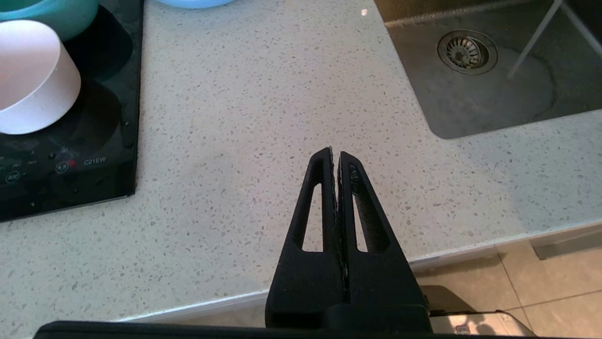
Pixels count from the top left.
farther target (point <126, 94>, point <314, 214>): point <126, 94>
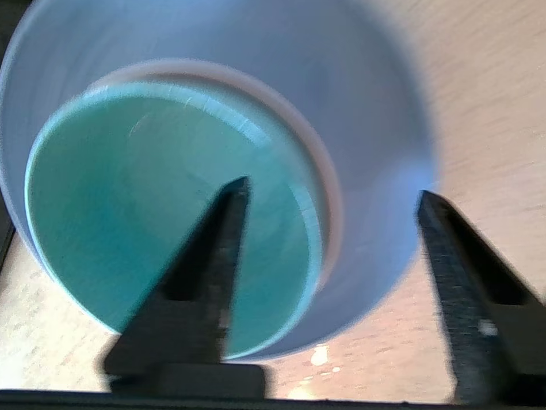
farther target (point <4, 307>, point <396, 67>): point <4, 307>
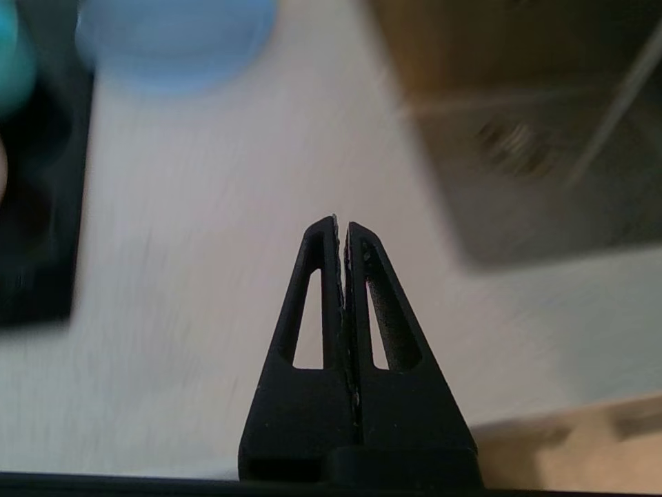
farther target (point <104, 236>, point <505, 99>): point <505, 99>
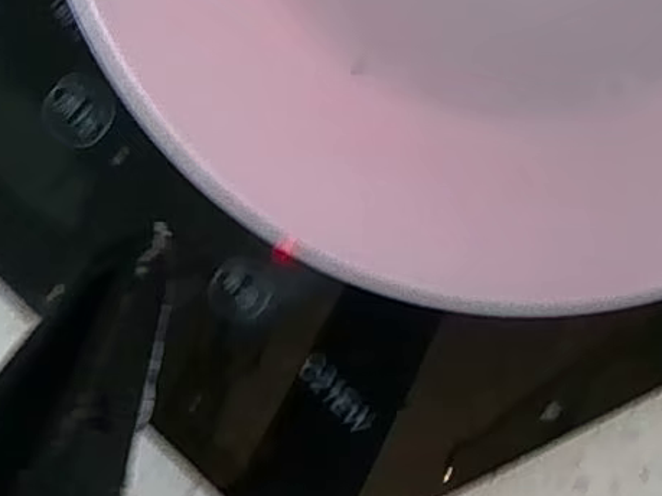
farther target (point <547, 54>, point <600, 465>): point <600, 465>
